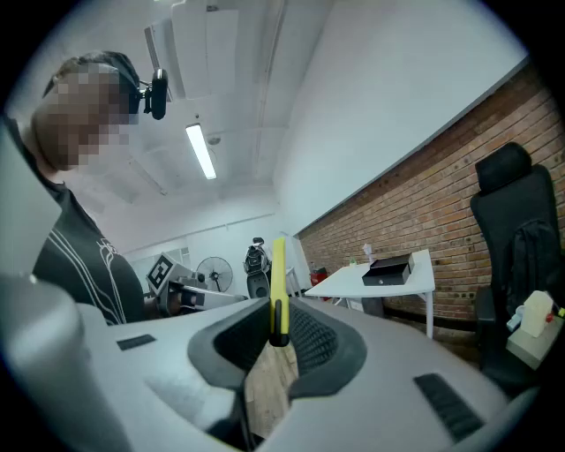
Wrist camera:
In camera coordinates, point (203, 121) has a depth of 142 cm.
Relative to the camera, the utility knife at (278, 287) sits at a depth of 11 cm.
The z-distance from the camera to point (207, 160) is 178 cm.
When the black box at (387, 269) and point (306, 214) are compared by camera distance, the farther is point (306, 214).
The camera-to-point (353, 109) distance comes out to 86 cm.
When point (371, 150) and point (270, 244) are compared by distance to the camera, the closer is point (371, 150).
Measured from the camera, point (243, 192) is 299 cm away.
